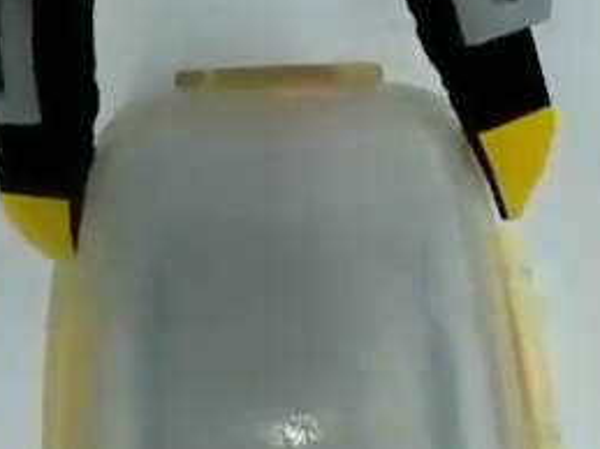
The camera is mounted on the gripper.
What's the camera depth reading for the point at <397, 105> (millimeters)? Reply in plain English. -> 169 millimetres.
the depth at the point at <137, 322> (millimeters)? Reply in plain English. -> It's 134 millimetres away.
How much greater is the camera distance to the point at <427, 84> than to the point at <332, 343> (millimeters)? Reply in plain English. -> My estimate is 112 millimetres.
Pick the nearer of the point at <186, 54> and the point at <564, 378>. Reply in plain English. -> The point at <564, 378>, by the look of it.
